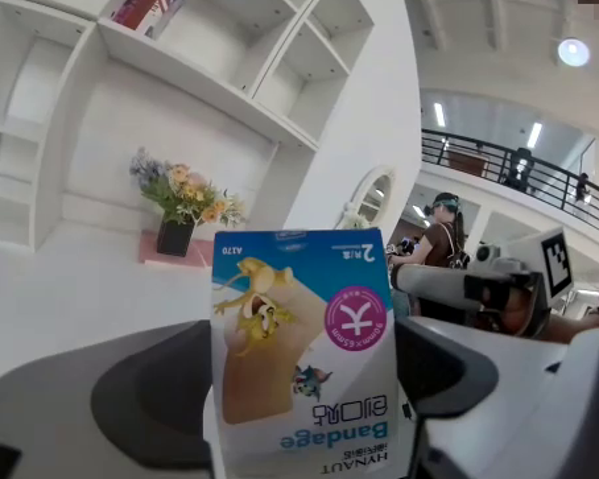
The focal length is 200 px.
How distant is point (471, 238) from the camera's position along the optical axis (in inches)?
120.26

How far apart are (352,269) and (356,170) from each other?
4.439ft

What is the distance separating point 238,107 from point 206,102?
6.06 inches

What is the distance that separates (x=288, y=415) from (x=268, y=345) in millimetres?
35

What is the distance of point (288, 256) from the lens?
9.6cm

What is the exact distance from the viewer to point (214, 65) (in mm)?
511

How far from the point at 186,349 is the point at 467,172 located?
5187 mm

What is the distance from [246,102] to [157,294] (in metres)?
0.541

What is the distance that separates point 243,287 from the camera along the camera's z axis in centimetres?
9.2

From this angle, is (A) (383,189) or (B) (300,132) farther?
(A) (383,189)

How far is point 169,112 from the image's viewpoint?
20.11 inches

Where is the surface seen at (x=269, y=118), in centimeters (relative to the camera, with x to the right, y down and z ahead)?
(-8.9, -35.3, 51.9)

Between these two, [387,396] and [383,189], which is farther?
[383,189]

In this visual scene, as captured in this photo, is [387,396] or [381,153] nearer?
[387,396]

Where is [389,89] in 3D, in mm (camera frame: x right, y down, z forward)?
(658, -1101, 1154)

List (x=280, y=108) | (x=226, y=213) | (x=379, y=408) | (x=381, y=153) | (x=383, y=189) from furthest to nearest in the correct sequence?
(x=383, y=189), (x=381, y=153), (x=280, y=108), (x=226, y=213), (x=379, y=408)

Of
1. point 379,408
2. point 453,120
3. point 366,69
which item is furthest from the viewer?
point 453,120

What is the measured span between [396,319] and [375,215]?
182.2 cm

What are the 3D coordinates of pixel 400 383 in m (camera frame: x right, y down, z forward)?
(0.050, 0.074, 0.082)

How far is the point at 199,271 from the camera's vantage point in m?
0.588

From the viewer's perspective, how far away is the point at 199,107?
1.848ft

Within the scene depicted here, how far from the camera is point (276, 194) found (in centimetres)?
77.3

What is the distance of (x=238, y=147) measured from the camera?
71.8 cm
